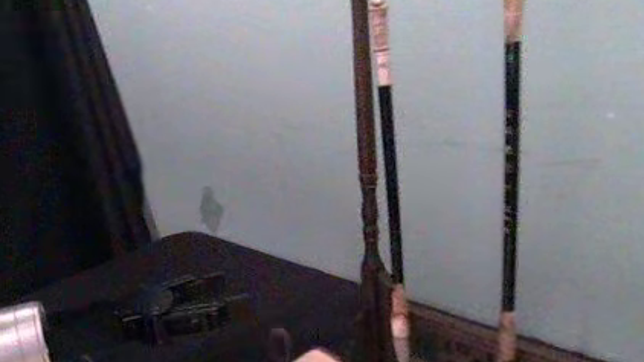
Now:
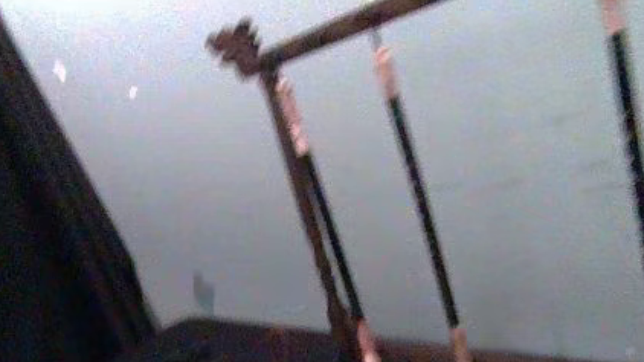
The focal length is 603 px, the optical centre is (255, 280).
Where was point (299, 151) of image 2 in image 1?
[379, 81]
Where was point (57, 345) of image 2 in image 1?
[48, 237]
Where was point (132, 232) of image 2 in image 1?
[145, 132]
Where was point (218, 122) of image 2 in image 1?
[268, 30]
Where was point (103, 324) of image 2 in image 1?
[99, 223]
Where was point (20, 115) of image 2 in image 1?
out of view
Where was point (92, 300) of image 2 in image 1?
[91, 195]
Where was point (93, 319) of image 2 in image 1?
[90, 216]
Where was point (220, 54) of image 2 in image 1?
out of view
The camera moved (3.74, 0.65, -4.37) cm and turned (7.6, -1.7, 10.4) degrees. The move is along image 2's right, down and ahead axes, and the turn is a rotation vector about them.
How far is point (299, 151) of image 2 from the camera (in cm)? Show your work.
Match in image 1: (379, 81)
Lens distortion: small
Corrected for the turn = (379, 81) rotated by (-7.6, 1.7, -10.4) degrees = (363, 145)
Disparity in x = 363 - 299 = 64 px
Pixels from centre = 363 - 255 = 108 px
Depth = (focal length · move right - pixels from centre · move ahead) / disparity = (603 · 3.74 - 108 · (-4.37)) / 64 = (2255.22 - (-471.96)) / 64 = 2727.18 / 64 = 42.6 cm
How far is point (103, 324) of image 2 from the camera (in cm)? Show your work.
Match in image 1: (99, 223)
Lens distortion: small
Corrected for the turn = (99, 223) rotated by (-7.6, 1.7, -10.4) degrees = (118, 330)
Disparity in x = 118 - 103 = 15 px
Pixels from centre = 118 - 255 = -137 px
Depth = (focal length · move right - pixels from centre · move ahead) / disparity = (603 · 3.74 - (-137) · (-4.37)) / 15 = (2255.22 - 598.69) / 15 = 1656.53 / 15 = 110.4 cm
